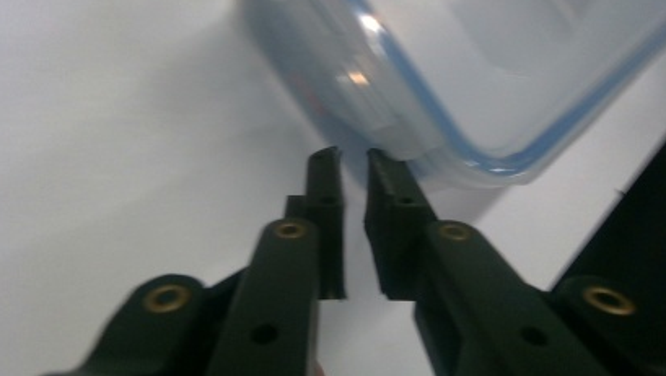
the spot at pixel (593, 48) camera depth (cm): 22.1
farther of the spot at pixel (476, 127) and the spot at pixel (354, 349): spot at pixel (476, 127)
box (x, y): (473, 74)
